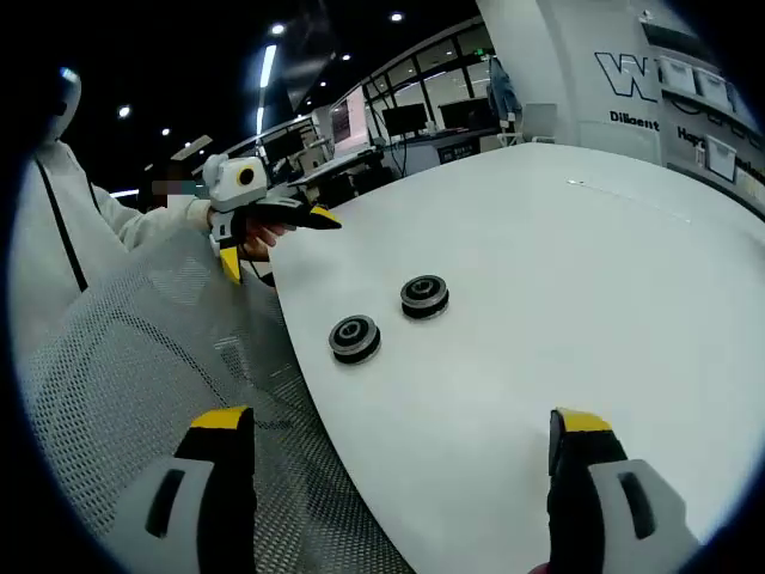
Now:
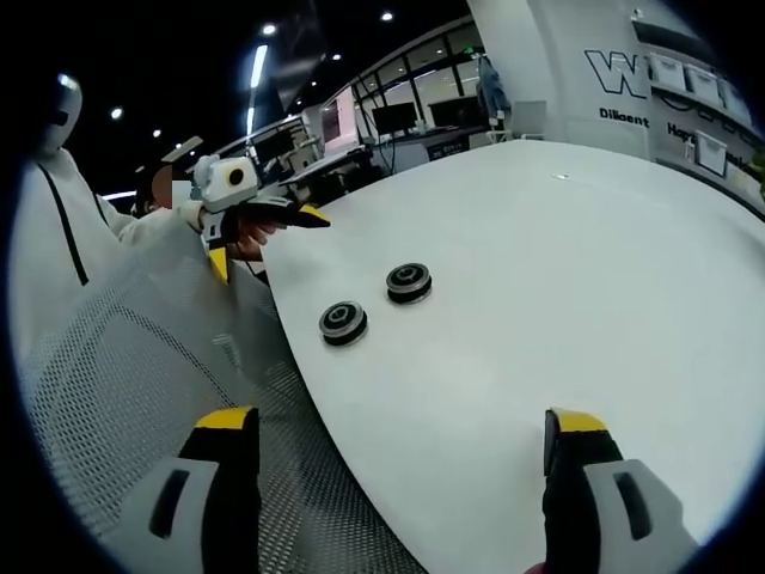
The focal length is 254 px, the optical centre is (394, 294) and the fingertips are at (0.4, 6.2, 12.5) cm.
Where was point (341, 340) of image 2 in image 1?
[352, 357]
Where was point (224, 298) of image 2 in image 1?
[234, 297]
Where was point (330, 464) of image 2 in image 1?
[334, 477]
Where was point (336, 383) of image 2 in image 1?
[345, 400]
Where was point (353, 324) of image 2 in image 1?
[365, 342]
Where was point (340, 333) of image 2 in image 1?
[351, 350]
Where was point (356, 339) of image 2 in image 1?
[368, 357]
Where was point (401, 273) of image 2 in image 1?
[416, 286]
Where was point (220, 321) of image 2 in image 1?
[228, 320]
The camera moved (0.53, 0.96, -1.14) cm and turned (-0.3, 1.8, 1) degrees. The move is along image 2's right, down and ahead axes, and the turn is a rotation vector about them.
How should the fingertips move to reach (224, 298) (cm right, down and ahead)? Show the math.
Same point in image 1: (234, 297)
Lens distortion: too large to triangulate
Estimated depth ≈ 24.5 cm
Right of the camera ≈ -19.6 cm
Down from the camera ≈ 0.4 cm
Offset = (right, down, depth) − fingertips = (-19.6, 0.4, 24.5) − (0.4, 6.2, 12.5) = (-20.0, -5.8, 12.0) cm
If I closed now, would that point be between the fingertips? no
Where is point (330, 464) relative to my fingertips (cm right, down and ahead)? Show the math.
Same point in image 1: (334, 477)
Lens distortion: too large to triangulate
Estimated depth ≈ 13.5 cm
Right of the camera ≈ -4.2 cm
Down from the camera ≈ 11.1 cm
Offset = (right, down, depth) − fingertips = (-4.2, 11.1, 13.5) − (0.4, 6.2, 12.5) = (-4.6, 4.9, 1.0) cm
If I closed now, would that point be between the fingertips? no
